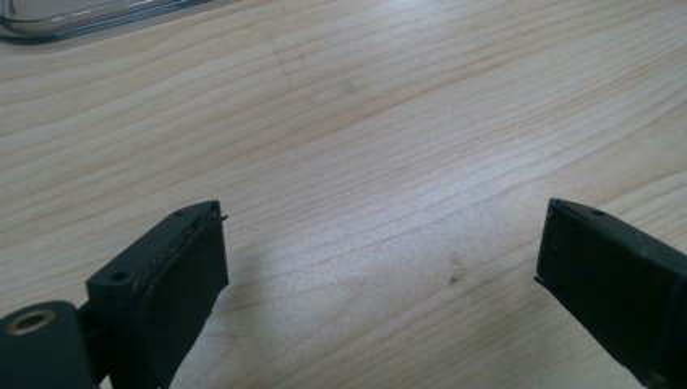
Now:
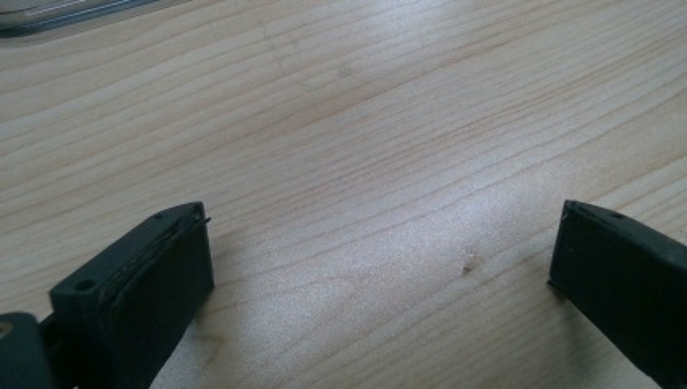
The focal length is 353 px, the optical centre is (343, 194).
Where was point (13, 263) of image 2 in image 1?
[48, 262]
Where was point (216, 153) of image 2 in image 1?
[229, 164]
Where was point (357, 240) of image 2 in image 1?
[356, 250]
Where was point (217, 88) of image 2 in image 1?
[230, 101]
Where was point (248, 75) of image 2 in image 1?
[259, 89]
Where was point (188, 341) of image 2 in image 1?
[207, 336]
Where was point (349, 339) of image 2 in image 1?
[347, 339]
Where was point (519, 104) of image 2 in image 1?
[509, 126]
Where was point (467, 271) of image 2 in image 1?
[453, 281]
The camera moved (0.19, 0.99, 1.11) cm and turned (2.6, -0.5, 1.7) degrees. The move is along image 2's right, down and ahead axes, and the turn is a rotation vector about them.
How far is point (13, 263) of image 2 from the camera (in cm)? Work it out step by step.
In image 1: (48, 262)
Lens distortion: small
Corrected for the turn = (48, 262) rotated by (-2.6, 0.5, -1.7) degrees = (53, 287)
Disparity in x = 53 − 13 = 40 px
Pixels from centre = 53 − 343 = -290 px
Depth = (focal length × move right − pixels from centre × move ahead) ÷ disparity = (353 × 0.19 − (-290) × 1.11) ÷ 40 = (67.07 − (-321.9)) ÷ 40 = 388.97 ÷ 40 = 9.7 cm
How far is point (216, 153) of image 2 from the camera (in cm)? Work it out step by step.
In image 1: (229, 164)
Lens distortion: small
Corrected for the turn = (229, 164) rotated by (-2.6, 0.5, -1.7) degrees = (232, 183)
Disparity in y = 183 − 153 = 30 px
Pixels from centre = 183 − 194 = -11 px
Depth = (focal length × move down − pixels from centre × move ahead) ÷ disparity = (353 × 0.99 − (-11) × 1.11) ÷ 30 = (349.47 − (-12.21)) ÷ 30 = 361.68 ÷ 30 = 12.1 cm
